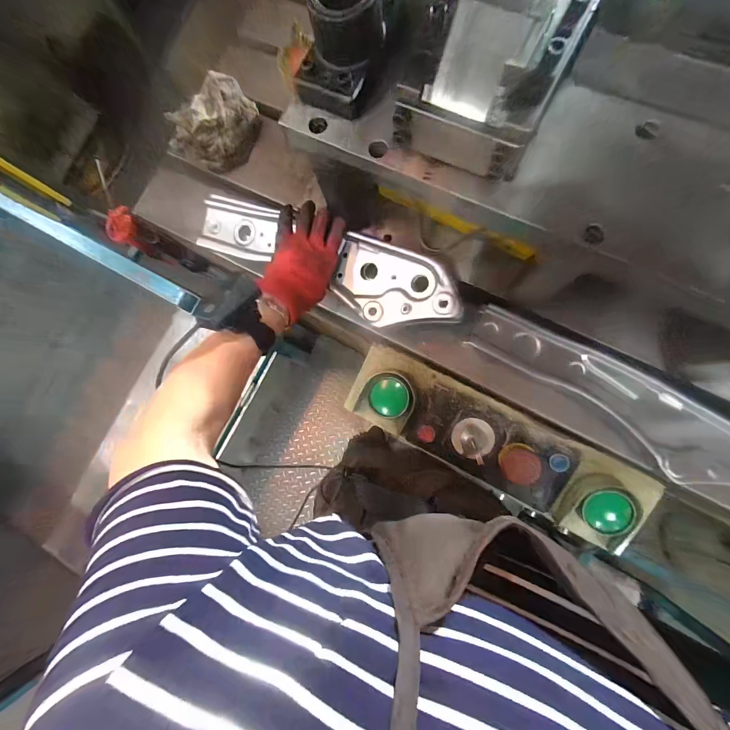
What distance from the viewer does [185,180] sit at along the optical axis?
72.0cm

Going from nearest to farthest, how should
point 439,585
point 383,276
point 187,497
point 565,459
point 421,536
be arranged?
point 439,585
point 187,497
point 421,536
point 383,276
point 565,459

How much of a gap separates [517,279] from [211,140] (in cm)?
60.1

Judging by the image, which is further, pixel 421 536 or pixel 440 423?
pixel 440 423

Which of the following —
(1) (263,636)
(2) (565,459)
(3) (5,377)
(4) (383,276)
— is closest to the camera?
(1) (263,636)

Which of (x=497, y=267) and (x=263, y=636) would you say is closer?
(x=263, y=636)

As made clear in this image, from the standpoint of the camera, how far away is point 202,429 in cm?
32.3

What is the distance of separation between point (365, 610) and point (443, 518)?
0.386 feet

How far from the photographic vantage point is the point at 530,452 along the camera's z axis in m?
0.542

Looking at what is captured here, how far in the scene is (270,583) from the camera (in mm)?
184

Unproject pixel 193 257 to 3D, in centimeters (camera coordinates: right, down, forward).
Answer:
(-40.4, -25.4, 78.4)

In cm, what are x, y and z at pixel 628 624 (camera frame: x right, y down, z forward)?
(16.8, 16.5, 21.2)

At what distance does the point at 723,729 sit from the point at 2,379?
159.3 centimetres

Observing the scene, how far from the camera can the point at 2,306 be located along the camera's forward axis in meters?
0.911

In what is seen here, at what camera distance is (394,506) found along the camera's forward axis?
401 mm

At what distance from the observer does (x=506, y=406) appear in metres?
0.552

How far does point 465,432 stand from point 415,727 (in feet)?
1.462

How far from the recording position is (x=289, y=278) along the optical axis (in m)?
0.414

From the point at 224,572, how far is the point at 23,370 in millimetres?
1386

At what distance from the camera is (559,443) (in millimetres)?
531

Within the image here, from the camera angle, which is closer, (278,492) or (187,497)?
(187,497)

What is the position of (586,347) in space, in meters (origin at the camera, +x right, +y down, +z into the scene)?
(0.340, -0.027, 0.511)

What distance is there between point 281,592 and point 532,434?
0.481 metres
